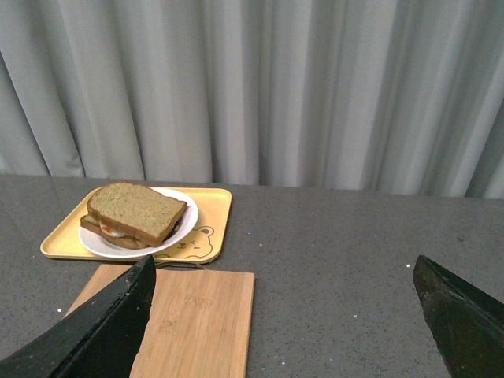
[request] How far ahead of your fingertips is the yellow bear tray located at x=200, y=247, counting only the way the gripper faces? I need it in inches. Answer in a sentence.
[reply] The axial distance from the jaws to the yellow bear tray located at x=200, y=247 is 13.3 inches.
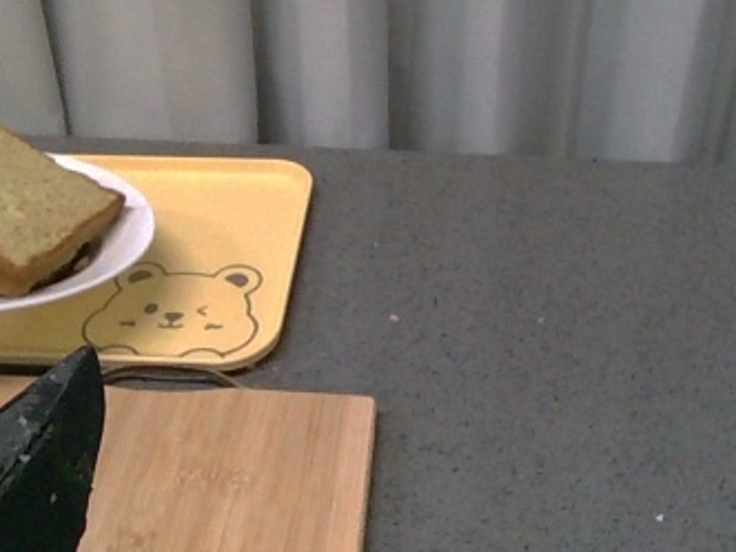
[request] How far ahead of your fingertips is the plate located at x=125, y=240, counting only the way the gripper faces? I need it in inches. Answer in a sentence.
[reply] The axial distance from the jaws to the plate located at x=125, y=240 is 13.8 inches.
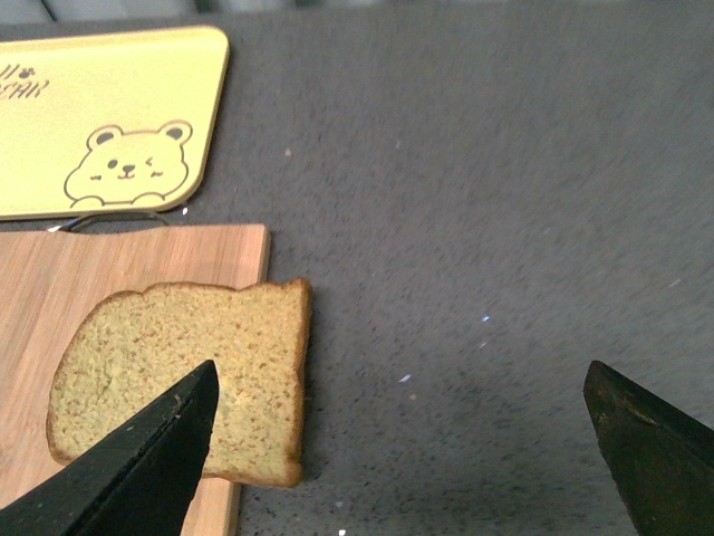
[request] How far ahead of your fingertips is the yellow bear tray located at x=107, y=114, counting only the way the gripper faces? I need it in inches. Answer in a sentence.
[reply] The axial distance from the jaws to the yellow bear tray located at x=107, y=114 is 13.6 inches.
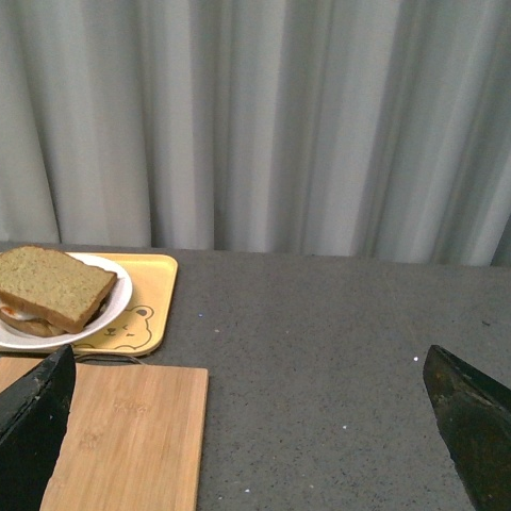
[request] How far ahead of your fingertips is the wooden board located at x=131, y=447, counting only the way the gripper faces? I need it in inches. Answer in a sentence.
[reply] The axial distance from the jaws to the wooden board located at x=131, y=447 is 6.6 inches.
